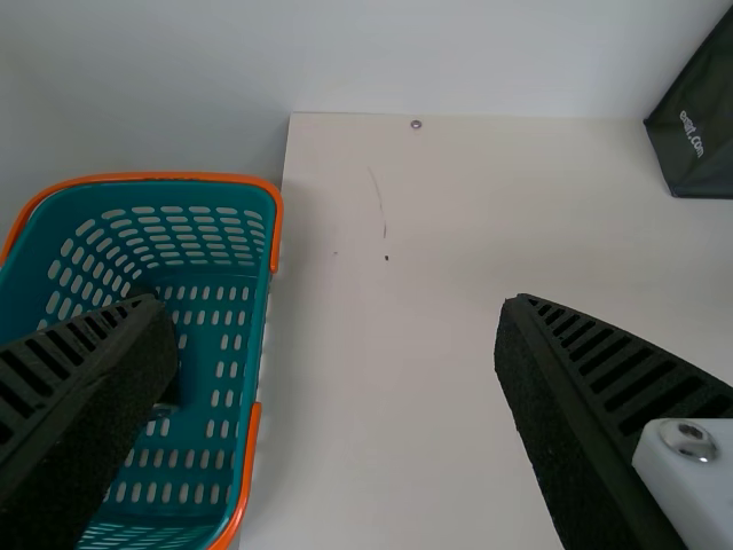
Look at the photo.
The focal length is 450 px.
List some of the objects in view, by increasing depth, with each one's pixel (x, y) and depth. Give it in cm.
1. black object: [168, 402]; 52.1 cm
2. black bag: [691, 130]; 52.3 cm
3. teal plastic basket: [207, 244]; 59.8 cm

